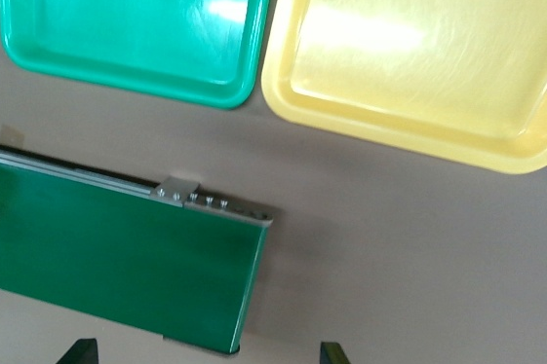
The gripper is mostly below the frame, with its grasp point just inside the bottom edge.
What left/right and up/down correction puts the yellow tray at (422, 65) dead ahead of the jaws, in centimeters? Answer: 18 centimeters right, then 17 centimeters up
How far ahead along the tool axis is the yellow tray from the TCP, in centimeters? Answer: around 19 centimeters
